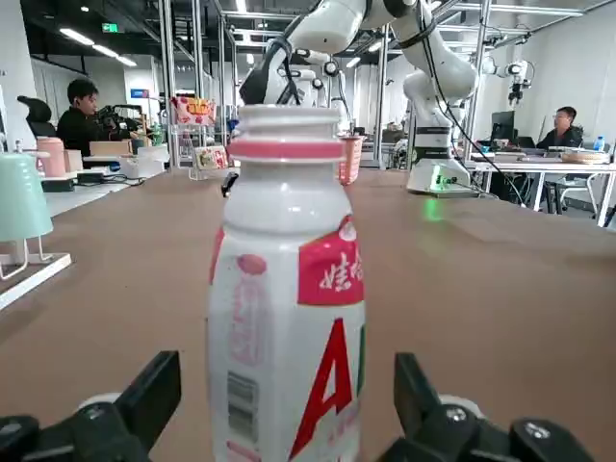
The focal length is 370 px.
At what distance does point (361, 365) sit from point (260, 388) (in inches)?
1.58

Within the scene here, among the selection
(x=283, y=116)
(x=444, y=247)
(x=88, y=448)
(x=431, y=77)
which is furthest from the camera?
(x=431, y=77)

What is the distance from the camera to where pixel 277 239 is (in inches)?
4.62

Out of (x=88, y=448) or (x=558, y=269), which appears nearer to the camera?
(x=88, y=448)

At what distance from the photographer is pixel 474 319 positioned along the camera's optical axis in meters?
0.397

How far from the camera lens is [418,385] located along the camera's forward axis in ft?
0.399

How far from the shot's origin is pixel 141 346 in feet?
1.096

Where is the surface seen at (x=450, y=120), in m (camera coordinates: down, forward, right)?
(-0.362, 1.165, 0.442)

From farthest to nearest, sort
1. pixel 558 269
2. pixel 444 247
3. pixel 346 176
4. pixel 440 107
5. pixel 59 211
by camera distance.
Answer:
pixel 346 176 → pixel 440 107 → pixel 59 211 → pixel 444 247 → pixel 558 269

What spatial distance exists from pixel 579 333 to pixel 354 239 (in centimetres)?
36.1

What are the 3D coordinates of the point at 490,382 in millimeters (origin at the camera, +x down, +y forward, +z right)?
(116, 295, 144)

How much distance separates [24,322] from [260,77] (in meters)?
0.671

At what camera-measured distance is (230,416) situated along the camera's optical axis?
13.5cm

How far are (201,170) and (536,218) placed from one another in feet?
3.617

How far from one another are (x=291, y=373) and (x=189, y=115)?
4.795ft

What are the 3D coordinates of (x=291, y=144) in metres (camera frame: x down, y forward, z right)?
(-0.028, 0.115, -0.006)

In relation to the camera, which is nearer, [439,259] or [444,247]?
[439,259]

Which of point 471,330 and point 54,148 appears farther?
point 54,148

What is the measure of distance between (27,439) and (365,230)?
2.246 ft

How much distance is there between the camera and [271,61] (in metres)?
0.850

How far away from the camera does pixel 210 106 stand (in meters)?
1.461

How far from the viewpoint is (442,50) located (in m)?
1.031

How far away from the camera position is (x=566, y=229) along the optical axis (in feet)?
2.564
